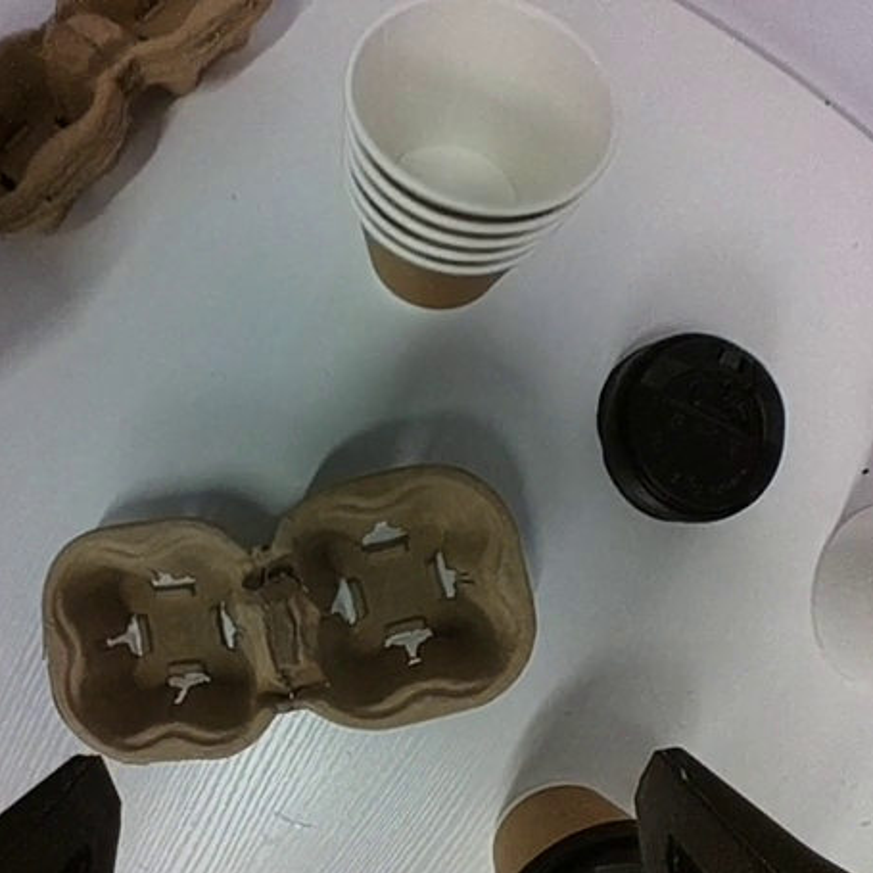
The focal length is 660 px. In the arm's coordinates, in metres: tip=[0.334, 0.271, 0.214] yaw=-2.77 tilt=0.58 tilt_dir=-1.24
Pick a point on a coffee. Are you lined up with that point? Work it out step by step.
Coffee: pixel (559, 856)
Where the gripper would land: (367, 628)
Error right in the image ≈ 0.068 m
Error up in the image ≈ -0.081 m
Image right, in the arm's axes = (cos(yaw), sin(yaw)) = (cos(-2.77), sin(-2.77)) = (-0.932, -0.363)
Image up, in the arm's axes = (-sin(yaw), cos(yaw)) = (0.363, -0.932)
Move = error right × image right + error up × image up = 0.068 × (-0.932, -0.363) + (-0.081) × (0.363, -0.932) = (-0.093, 0.051) m
Target = tip + move = (0.334, 0.271) + (-0.093, 0.051) = (0.241, 0.322) m
Distance to move = √((-0.093)² + 0.051²) = 0.106 m
Lined up (within 0.02 m)? 0.106 ≥ 0.02, so no
